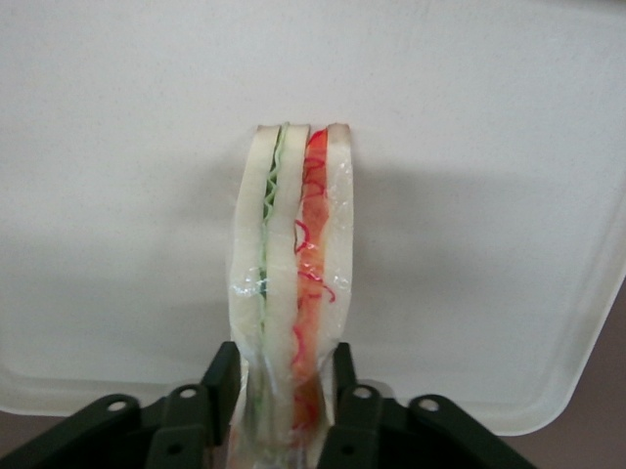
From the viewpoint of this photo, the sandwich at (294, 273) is 0.148 m away.
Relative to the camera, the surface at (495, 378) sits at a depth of 0.253 m.
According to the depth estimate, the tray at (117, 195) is 0.195 m from the camera.
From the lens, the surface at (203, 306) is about 0.220 m away.
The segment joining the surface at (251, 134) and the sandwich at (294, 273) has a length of 0.081 m.
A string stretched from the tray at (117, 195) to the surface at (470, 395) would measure 0.252 m.
